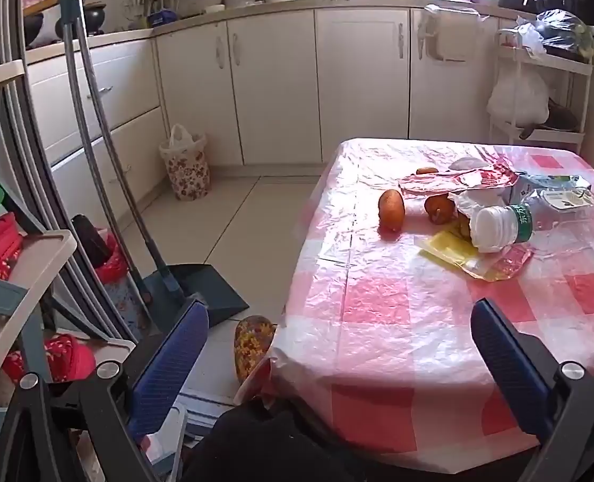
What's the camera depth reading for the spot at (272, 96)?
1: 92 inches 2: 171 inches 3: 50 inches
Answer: 3
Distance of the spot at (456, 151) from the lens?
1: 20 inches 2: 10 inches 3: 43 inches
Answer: 1
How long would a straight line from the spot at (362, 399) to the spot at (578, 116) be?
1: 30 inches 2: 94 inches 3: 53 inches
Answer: 3
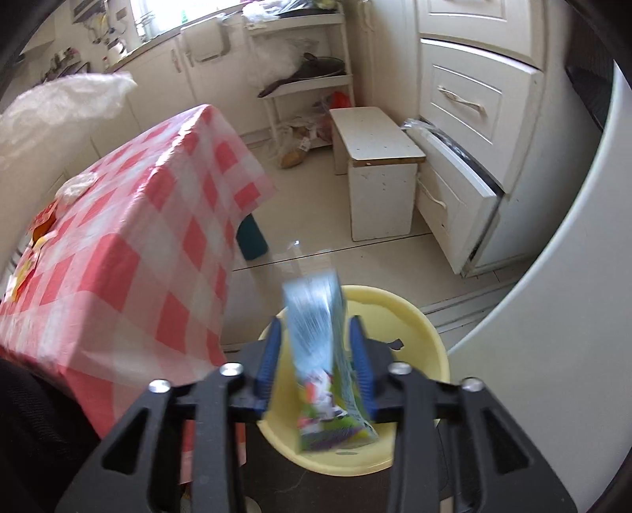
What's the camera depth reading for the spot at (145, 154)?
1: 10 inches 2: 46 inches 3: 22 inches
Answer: 1
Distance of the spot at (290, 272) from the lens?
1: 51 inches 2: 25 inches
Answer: 2
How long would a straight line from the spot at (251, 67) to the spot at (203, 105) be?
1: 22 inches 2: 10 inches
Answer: 1
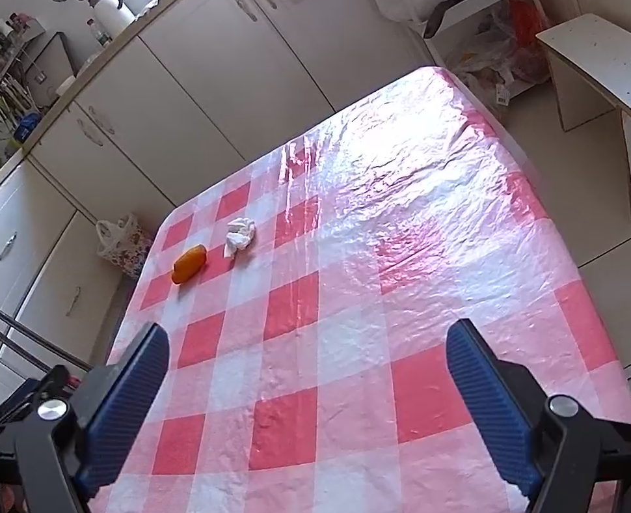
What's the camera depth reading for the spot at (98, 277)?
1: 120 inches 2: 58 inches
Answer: 2
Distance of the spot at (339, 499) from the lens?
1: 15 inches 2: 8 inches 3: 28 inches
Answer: 2
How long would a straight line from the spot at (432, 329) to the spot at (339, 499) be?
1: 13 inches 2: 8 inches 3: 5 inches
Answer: 3
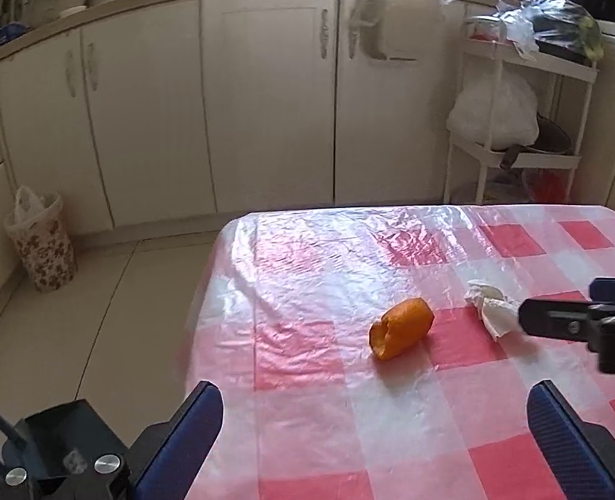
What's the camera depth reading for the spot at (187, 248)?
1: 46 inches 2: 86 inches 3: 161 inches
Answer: 1
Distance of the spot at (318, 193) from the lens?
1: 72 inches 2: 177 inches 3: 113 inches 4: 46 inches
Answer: 4
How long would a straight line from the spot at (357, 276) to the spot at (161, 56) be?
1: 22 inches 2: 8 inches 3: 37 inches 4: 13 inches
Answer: 3
